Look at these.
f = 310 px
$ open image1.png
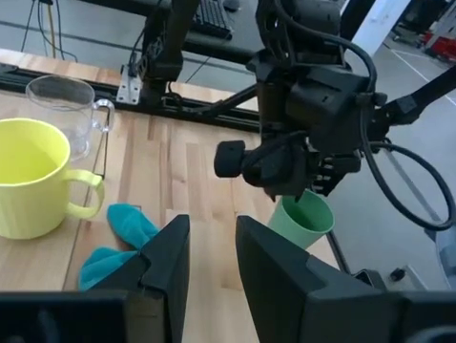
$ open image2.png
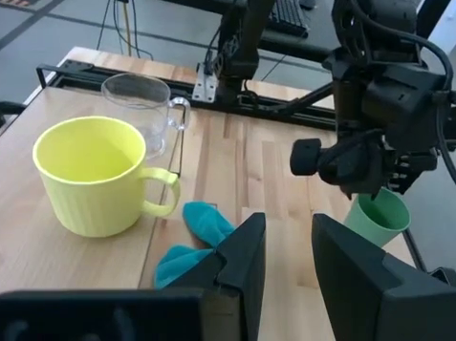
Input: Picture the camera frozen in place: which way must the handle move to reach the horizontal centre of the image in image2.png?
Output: right
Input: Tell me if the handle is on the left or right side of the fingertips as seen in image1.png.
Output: left
